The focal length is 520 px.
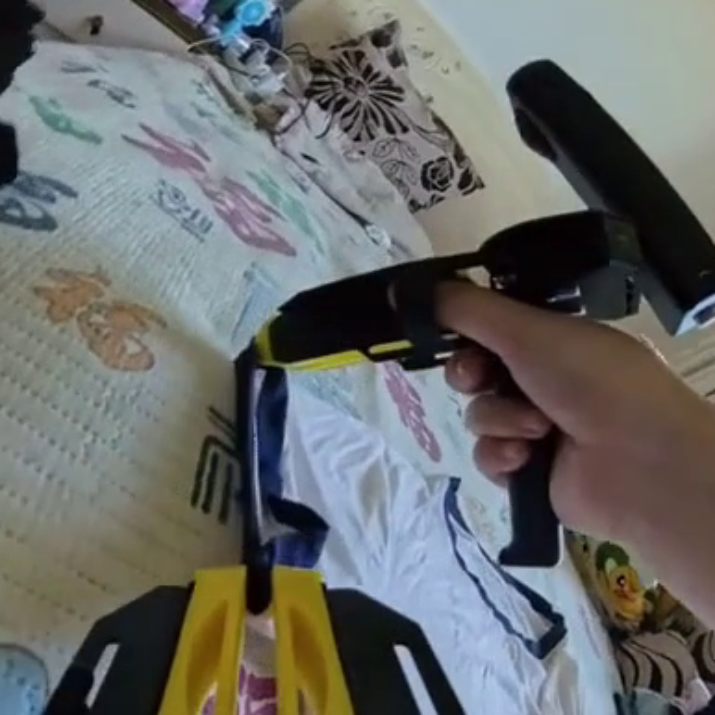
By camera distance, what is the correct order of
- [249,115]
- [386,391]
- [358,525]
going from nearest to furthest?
[358,525]
[386,391]
[249,115]

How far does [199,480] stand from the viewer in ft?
0.745

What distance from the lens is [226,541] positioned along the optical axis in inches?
8.49

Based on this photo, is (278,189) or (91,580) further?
(278,189)

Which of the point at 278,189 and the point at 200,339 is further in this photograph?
the point at 278,189

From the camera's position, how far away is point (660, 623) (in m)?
1.392

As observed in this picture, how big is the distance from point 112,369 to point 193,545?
0.093 m

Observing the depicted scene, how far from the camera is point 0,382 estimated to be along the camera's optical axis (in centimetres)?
17.5

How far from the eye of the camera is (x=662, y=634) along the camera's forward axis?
48.89 inches

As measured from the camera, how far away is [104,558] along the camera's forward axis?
16.1 centimetres

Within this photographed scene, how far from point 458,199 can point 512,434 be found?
6.479ft

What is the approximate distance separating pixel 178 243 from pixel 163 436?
0.671 feet

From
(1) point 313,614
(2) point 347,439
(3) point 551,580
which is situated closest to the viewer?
(1) point 313,614

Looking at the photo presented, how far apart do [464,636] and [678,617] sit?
1500 millimetres

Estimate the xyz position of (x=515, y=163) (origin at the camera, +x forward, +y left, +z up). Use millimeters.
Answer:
(2085, -632, 798)

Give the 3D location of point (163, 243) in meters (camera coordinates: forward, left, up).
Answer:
(0.367, 0.133, 0.088)

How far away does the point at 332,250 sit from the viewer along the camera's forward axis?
86.7cm

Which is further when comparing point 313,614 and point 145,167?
point 145,167

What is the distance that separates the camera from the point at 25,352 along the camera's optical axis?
7.66 inches

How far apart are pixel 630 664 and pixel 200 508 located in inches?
57.44

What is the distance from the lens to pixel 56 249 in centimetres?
26.2

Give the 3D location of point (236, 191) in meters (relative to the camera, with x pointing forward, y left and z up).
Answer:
(0.638, 0.138, 0.209)

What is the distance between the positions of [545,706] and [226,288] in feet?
1.645
